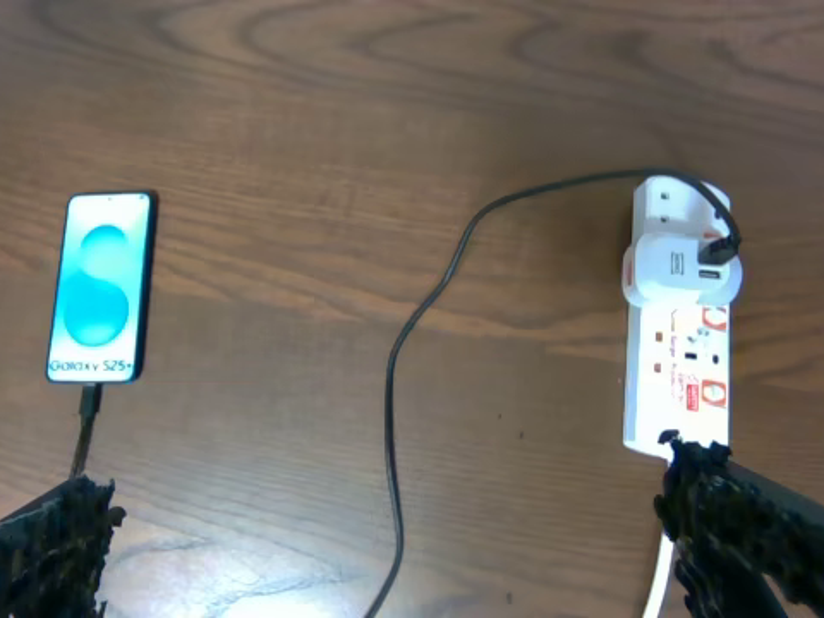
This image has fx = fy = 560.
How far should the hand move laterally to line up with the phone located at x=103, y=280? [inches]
Left by 8.3 in.

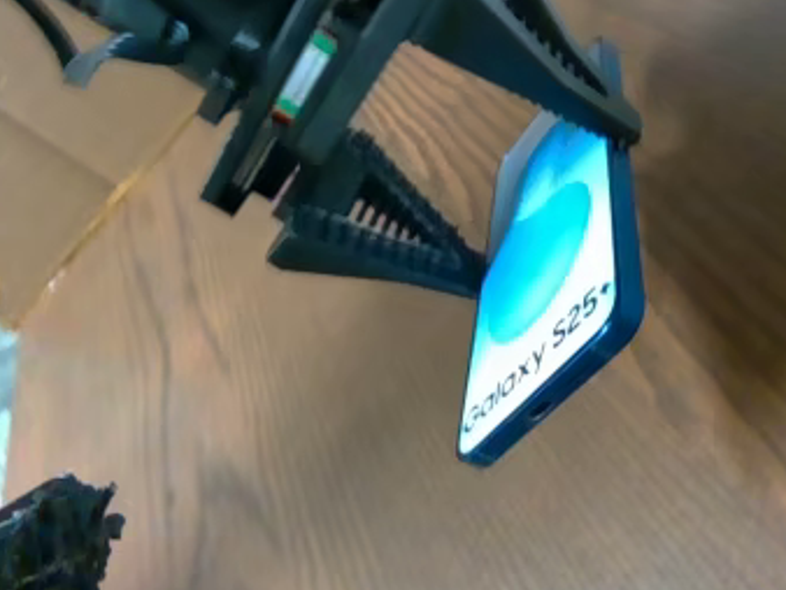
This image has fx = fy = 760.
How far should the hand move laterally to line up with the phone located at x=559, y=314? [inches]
Right by 1.1 in.

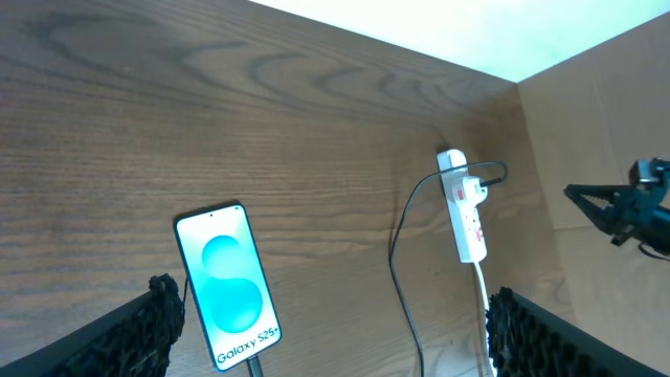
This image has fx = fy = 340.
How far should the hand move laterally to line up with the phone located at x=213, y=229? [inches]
Left by 5.1 in.

